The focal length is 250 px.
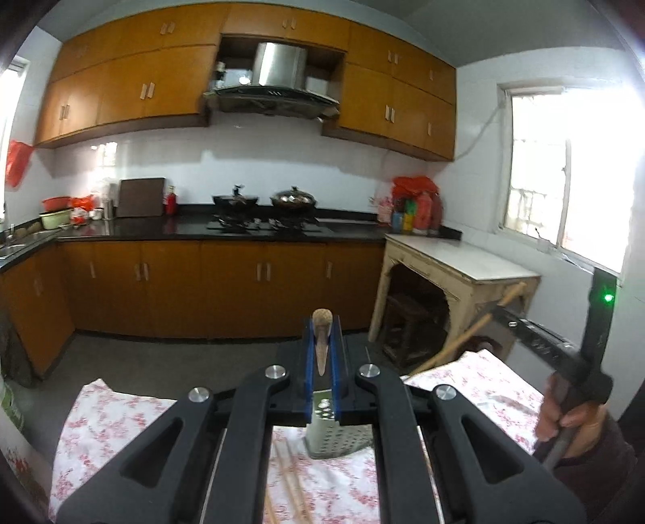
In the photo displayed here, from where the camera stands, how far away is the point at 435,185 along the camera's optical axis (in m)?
2.070

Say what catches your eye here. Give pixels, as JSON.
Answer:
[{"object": "dark handle", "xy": [323, 347]}]

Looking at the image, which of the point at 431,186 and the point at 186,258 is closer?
the point at 186,258

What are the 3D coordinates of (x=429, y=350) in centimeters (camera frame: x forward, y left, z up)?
(154.9, -75.4, -61.3)

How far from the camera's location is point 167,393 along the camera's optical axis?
3.298ft

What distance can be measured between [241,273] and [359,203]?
1217 millimetres

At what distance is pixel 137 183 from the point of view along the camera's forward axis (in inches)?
56.38

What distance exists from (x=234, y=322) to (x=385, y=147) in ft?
6.083

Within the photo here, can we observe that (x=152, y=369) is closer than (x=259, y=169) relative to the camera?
Yes

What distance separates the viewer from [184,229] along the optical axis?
1321 mm

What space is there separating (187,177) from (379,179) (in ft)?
5.340

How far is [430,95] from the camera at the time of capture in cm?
158.1

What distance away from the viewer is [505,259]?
1.391 meters

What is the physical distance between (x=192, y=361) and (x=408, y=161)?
2.417 m

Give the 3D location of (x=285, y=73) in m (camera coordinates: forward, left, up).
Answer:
(1.299, 0.243, 1.278)

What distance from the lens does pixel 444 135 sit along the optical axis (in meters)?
1.741

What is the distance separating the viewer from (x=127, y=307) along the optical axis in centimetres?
122.2

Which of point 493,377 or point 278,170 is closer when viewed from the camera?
point 493,377
